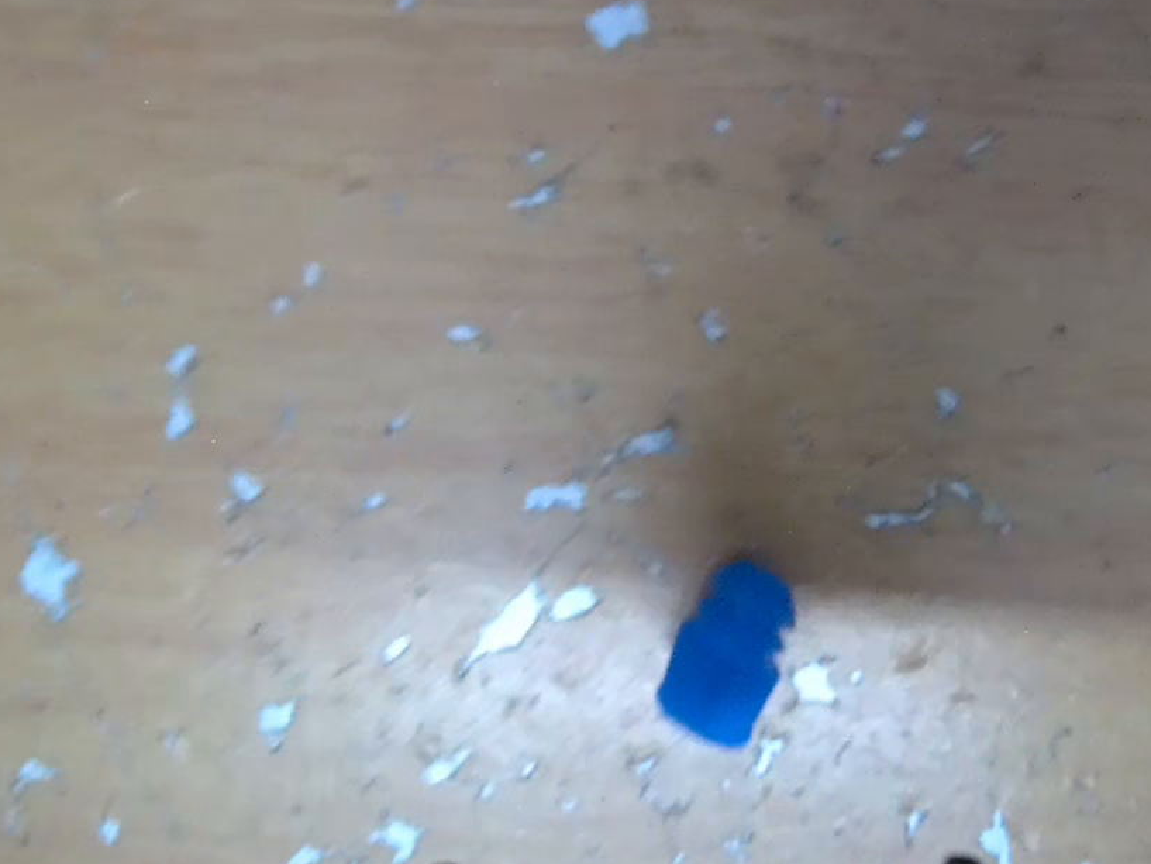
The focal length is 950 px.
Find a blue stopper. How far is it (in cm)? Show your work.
Pixel: (724, 653)
Edge pixels: (681, 626), (779, 675)
Span in the image = √((779 − 681)² + (675 − 626)²) = 110 px
True span ≈ 1.5 cm
Distance = focal length × true span / span in the image = 950 × 1.5 / 110 = 13.0 cm
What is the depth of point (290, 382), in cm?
13.8
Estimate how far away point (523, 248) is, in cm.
13.2
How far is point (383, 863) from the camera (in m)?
0.15
